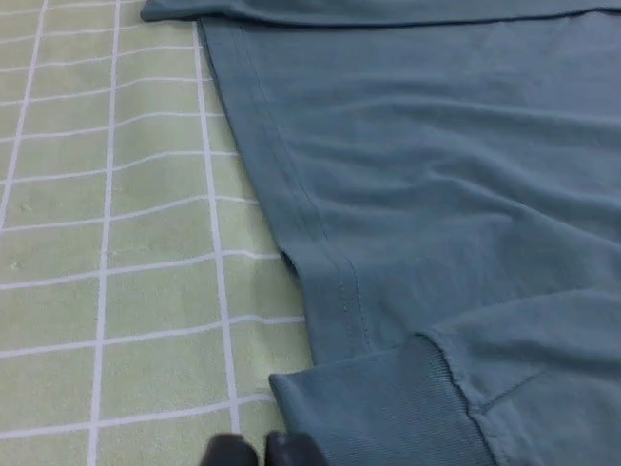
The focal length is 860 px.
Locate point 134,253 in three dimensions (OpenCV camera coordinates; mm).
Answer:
(-73, 8, 351)

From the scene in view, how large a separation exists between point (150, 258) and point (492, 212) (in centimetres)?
14.2

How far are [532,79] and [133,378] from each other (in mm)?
260

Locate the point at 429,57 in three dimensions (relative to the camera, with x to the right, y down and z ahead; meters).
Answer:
(0.063, -0.093, 0.472)

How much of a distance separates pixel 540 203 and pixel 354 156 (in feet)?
0.279

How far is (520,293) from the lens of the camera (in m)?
0.324

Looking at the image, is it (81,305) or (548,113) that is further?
(548,113)

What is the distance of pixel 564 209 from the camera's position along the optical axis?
36.2 cm

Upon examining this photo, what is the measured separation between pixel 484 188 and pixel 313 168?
2.97 inches

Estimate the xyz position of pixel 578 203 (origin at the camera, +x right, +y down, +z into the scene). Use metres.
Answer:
(0.109, -0.012, 0.362)

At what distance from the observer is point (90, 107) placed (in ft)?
1.471

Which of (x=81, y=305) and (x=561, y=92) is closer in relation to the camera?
(x=81, y=305)

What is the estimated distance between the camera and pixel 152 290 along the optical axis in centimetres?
33.3

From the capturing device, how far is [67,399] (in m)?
0.290

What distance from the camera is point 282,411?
0.920 feet

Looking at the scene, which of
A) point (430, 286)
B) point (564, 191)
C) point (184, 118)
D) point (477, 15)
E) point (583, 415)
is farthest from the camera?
point (477, 15)

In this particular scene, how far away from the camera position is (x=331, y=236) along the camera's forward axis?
0.354 m

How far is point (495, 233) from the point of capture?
350mm

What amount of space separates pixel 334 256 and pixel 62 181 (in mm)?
140

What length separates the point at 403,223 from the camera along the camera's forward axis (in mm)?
357

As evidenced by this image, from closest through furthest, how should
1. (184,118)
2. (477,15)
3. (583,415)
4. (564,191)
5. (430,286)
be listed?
(583,415), (430,286), (564,191), (184,118), (477,15)

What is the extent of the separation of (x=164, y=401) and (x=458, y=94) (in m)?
0.233

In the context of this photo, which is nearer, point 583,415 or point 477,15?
point 583,415
